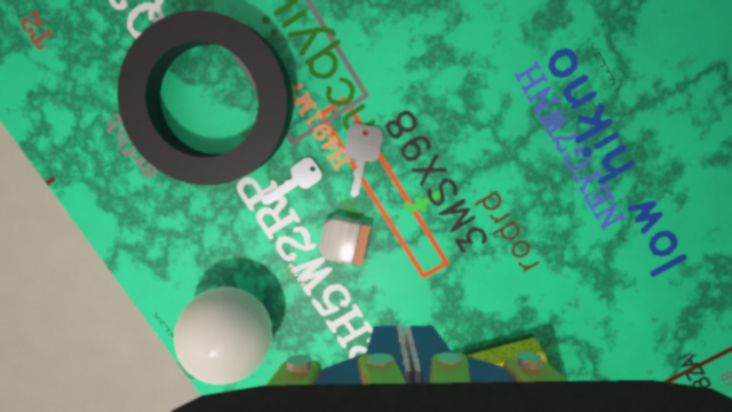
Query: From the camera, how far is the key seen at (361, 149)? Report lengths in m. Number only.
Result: 0.382
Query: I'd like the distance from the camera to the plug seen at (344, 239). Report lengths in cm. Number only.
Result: 38.5
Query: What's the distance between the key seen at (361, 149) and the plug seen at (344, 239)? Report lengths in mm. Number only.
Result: 65
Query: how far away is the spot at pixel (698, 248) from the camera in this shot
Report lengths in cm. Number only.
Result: 38.7
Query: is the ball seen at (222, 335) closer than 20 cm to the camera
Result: Nope
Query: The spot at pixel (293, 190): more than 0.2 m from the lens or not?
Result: Yep
